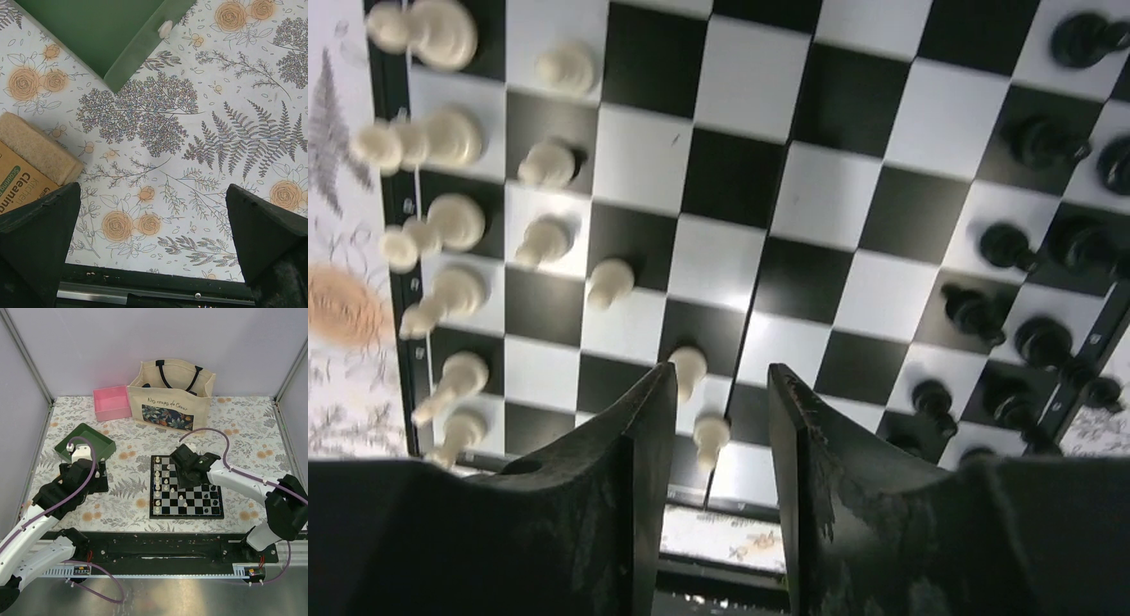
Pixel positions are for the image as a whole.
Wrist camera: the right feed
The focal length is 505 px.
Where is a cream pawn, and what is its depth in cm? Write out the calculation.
Pixel: (711, 439)
Edge pixels: (693, 431), (723, 446)
Apparent span = sqrt((723 - 693)^2 + (446 - 431)^2) = 34 px
Real span ≈ 1.4 cm
Depth = focal length * real span / apparent span = 505 * 1.4 / 34 = 20.8 cm
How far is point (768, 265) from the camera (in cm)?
18.5
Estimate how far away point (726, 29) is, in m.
0.155
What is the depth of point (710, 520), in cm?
26.3
